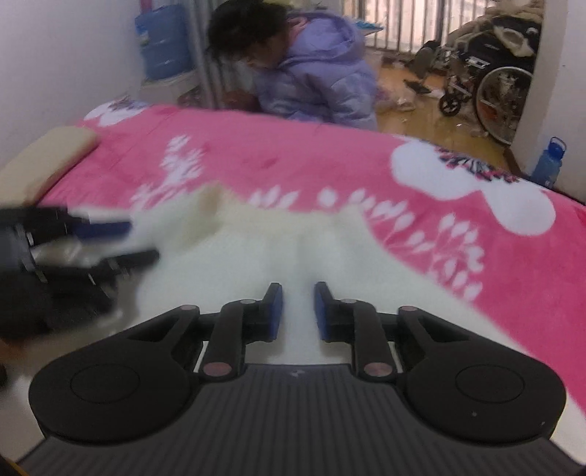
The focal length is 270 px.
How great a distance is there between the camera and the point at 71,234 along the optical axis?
6.43 inches

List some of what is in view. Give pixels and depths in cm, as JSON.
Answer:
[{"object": "white garment", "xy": [278, 249], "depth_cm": 19.6}]

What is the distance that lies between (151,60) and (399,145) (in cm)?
140.8

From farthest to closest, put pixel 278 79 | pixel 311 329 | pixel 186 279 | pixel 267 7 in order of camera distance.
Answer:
pixel 278 79 > pixel 267 7 > pixel 186 279 > pixel 311 329

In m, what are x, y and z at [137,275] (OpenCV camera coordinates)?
(-0.120, 0.039, 0.186)

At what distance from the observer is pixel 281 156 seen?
294 mm

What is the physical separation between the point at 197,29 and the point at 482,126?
1.711m

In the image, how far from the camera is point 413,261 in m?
0.187

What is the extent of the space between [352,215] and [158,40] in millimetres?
1420

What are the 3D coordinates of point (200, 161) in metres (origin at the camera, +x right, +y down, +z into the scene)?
(-0.106, -0.073, 0.298)

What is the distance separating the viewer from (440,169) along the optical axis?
10.35 inches

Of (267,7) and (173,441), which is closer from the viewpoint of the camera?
(173,441)

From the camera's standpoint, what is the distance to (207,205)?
22.8 centimetres

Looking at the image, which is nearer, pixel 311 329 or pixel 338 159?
pixel 311 329

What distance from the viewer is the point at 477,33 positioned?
38.27 inches

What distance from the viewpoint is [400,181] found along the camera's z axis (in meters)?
0.252

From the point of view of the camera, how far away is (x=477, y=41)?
3.268ft

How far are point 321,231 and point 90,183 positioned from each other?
12.35 inches
